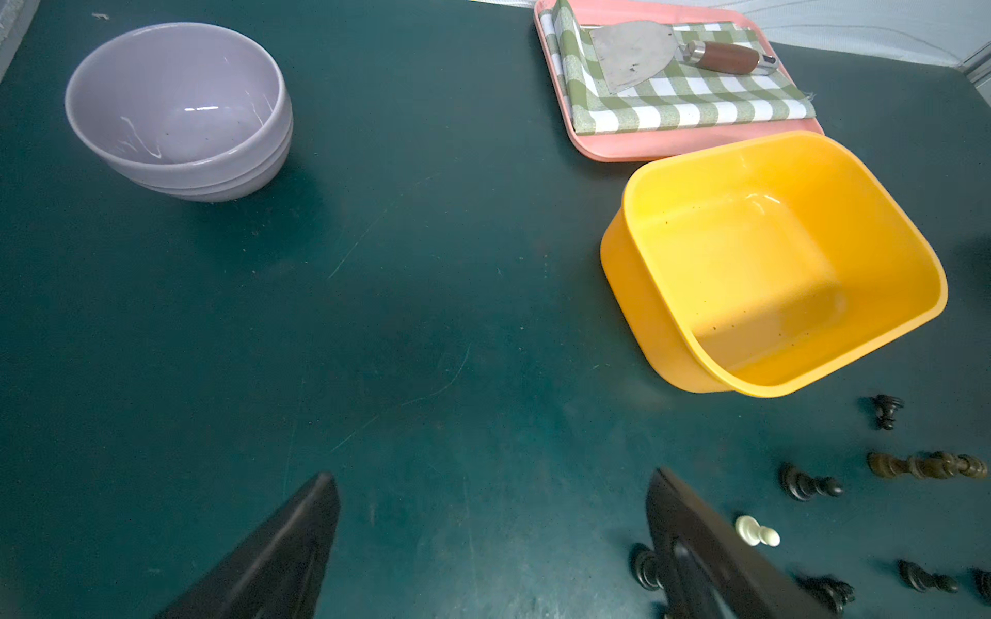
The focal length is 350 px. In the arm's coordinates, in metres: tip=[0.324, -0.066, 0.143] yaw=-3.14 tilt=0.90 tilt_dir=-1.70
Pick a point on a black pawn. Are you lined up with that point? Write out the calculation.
Black pawn: pixel (885, 403)
Going straight down, the gripper lands at: (455, 482)
Offset right in the image ≈ 0.336 m
Offset up in the image ≈ 0.050 m
Image right, in the arm's axes = (cos(yaw), sin(yaw)) = (cos(-3.14), sin(-3.14)) = (-1.000, -0.002)
Image up, in the arm's axes = (-sin(yaw), cos(yaw)) = (0.002, -1.000)
Move = offset right * image right + offset up * image up = 0.336 * (-1.000, -0.002) + 0.050 * (0.002, -1.000) = (-0.336, -0.051) m
Goal = tip + move = (0.324, -0.066) + (-0.336, -0.051) = (-0.012, -0.117) m
Length of the move = sqrt((-0.336)^2 + (-0.051)^2) = 0.340 m
Lined up (within 0.02 m)? 0.340 >= 0.02, so no
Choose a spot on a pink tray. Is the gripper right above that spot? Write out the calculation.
Pink tray: pixel (645, 145)
Going straight down, the gripper lands at: (455, 482)
Offset right in the image ≈ 0.170 m
Offset up in the image ≈ 0.275 m
Image right, in the arm's axes = (cos(yaw), sin(yaw)) = (cos(-3.14), sin(-3.14)) = (-1.000, -0.002)
Image up, in the arm's axes = (-sin(yaw), cos(yaw)) = (0.002, -1.000)
Move = offset right * image right + offset up * image up = 0.170 * (-1.000, -0.002) + 0.275 * (0.002, -1.000) = (-0.169, -0.275) m
Goal = tip + move = (0.324, -0.066) + (-0.169, -0.275) = (0.155, -0.341) m
Length of the move = sqrt((-0.169)^2 + (-0.275)^2) = 0.323 m
Lined up (within 0.02 m)? 0.323 >= 0.02, so no
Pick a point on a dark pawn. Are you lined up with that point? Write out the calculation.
Dark pawn: pixel (800, 484)
Going straight down, the gripper lands at: (455, 482)
Offset right in the image ≈ 0.237 m
Offset up in the image ≈ -0.002 m
Image right, in the arm's axes = (cos(yaw), sin(yaw)) = (cos(-3.14), sin(-3.14)) = (-1.000, -0.002)
Image up, in the arm's axes = (-sin(yaw), cos(yaw)) = (0.002, -1.000)
Move = offset right * image right + offset up * image up = 0.237 * (-1.000, -0.002) + (-0.002) * (0.002, -1.000) = (-0.237, 0.002) m
Goal = tip + move = (0.324, -0.066) + (-0.237, 0.002) = (0.087, -0.064) m
Length of the move = sqrt((-0.237)^2 + 0.002^2) = 0.237 m
Lined up (within 0.02 m)? 0.237 >= 0.02, so no
